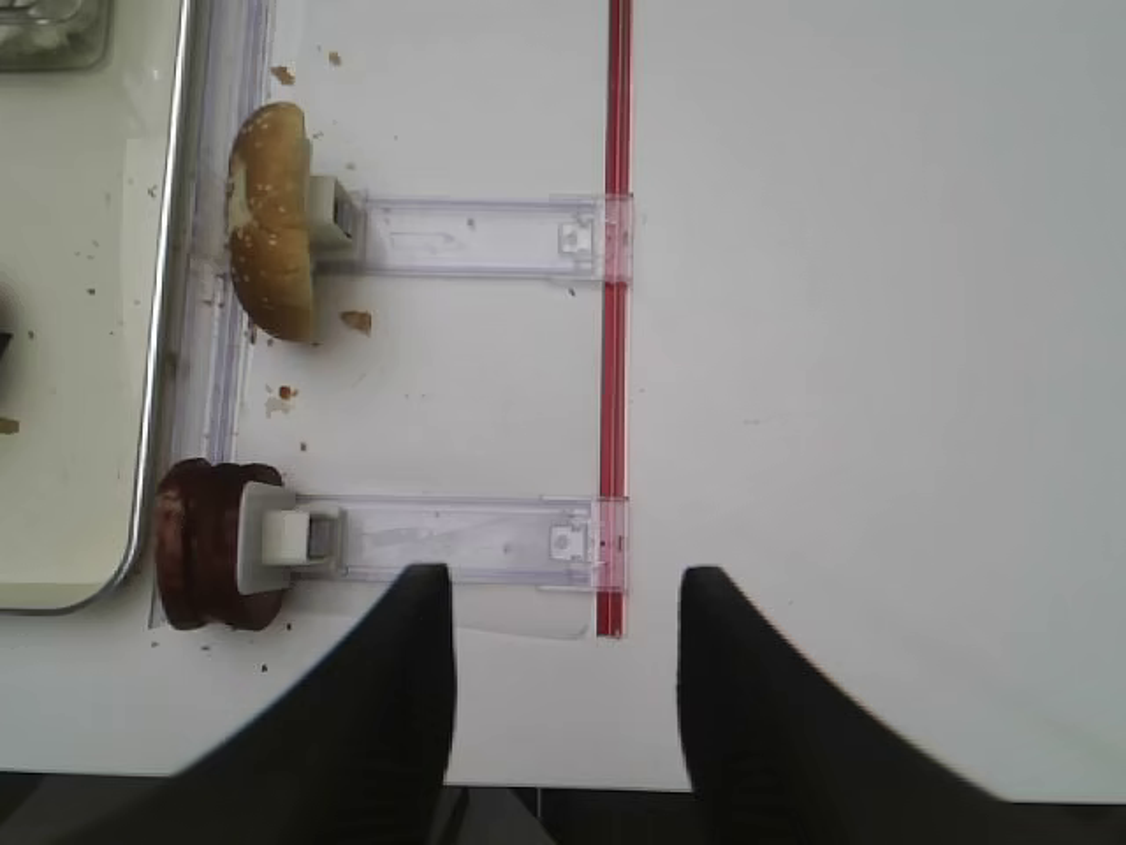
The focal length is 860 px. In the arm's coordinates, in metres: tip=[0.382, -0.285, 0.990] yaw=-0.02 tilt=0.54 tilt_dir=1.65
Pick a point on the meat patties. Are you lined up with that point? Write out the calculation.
Meat patties: at (203, 546)
Where the gripper would land: (594, 567)
Error right in the picture ≈ -0.135 m
Error up in the picture ≈ 0.008 m
Picture right, in the arm's axes = (cos(yaw), sin(yaw)) = (cos(-0.02), sin(-0.02)) = (1.000, -0.020)
Picture up, in the arm's axes = (-sin(yaw), cos(yaw)) = (0.020, 1.000)
Move = error right × picture right + error up × picture up = -0.135 × (1.000, -0.020) + 0.008 × (0.020, 1.000) = (-0.135, 0.011) m
Goal = tip + move = (0.382, -0.285) + (-0.135, 0.011) = (0.247, -0.274) m
Distance to move = √((-0.135)² + 0.011²) = 0.135 m
Lined up (within 0.02 m)? 0.135 ≥ 0.02, so no
